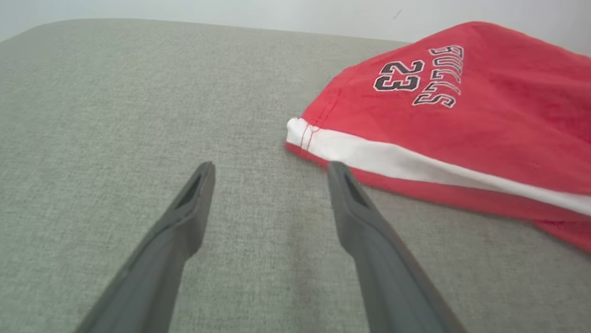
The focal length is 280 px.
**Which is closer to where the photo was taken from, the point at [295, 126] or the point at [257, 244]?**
point at [257, 244]

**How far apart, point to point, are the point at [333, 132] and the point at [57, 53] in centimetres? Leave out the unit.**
29.9

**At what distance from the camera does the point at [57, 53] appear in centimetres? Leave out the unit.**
26.2

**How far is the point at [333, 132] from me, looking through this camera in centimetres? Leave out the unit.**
19.2

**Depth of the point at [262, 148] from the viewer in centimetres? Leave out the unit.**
19.4

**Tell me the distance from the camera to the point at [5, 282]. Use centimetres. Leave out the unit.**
11.9

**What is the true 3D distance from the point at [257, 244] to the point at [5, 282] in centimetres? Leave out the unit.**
12.7

